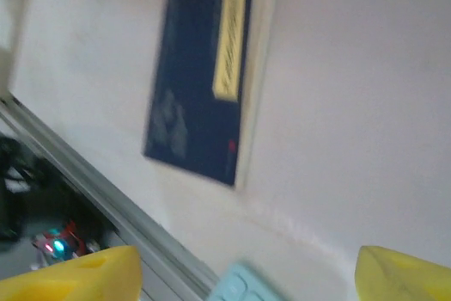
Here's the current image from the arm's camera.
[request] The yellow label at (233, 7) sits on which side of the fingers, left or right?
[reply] Left
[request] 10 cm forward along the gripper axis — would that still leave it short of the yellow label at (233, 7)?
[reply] Yes
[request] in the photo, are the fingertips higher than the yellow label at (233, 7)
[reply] No
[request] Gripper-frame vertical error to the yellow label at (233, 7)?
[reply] 4.5 cm up
